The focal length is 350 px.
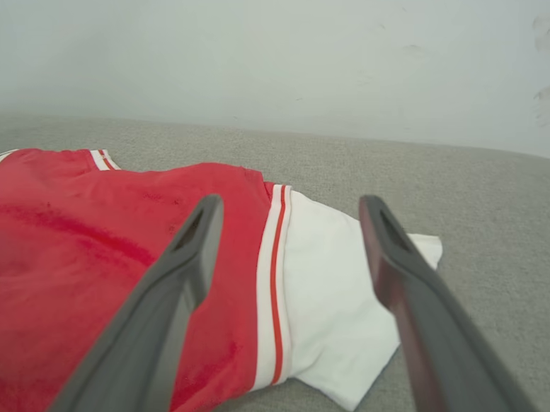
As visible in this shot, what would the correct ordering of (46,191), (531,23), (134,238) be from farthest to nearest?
(531,23) > (46,191) > (134,238)

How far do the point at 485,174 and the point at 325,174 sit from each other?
16.8cm

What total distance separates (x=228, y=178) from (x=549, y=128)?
0.527m

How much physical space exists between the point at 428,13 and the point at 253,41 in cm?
24.5

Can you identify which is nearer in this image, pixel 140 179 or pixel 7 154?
pixel 140 179

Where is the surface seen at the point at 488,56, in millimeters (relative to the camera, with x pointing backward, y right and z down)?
(-455, 300, -209)

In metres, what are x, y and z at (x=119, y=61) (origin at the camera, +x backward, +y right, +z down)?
(-0.553, -0.253, -0.235)

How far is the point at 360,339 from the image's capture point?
203mm

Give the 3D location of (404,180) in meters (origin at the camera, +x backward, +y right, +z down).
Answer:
(-0.327, 0.125, -0.025)

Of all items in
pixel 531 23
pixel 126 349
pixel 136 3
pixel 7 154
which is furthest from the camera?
pixel 136 3

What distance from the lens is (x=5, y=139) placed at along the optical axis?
0.388m

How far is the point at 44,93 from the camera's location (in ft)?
2.016

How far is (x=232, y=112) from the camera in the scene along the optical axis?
1.887ft

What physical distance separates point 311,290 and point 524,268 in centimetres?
16.1

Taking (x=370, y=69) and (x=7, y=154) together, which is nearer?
(x=7, y=154)

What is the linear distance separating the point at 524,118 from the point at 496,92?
0.065m

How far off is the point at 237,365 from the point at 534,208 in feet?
0.964

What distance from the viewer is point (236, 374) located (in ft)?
0.559

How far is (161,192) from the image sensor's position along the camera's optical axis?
0.248 meters

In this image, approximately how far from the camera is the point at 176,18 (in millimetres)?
495

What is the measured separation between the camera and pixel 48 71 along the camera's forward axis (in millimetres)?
585

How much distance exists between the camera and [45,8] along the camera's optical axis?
1.698 ft

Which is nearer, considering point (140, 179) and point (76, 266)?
point (76, 266)
